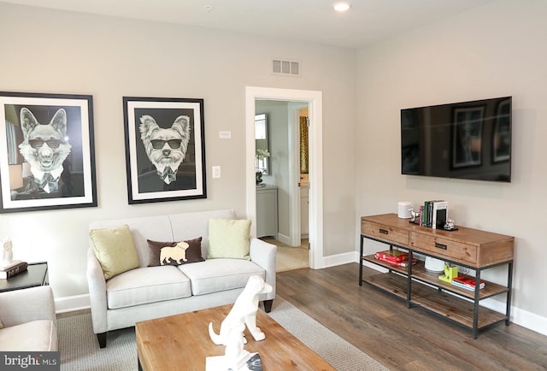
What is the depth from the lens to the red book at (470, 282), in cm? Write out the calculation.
Edges: (452, 278), (484, 287)
True size parallel to the image plane ≈ 27.6 cm
Apparent size = √((484 - 452)² + (287 - 278)²) = 33 px
Focal length ≈ 390 px
Distance from the camera = focal length · true size / apparent size = 390 · 27.6 / 33 = 326.2 cm
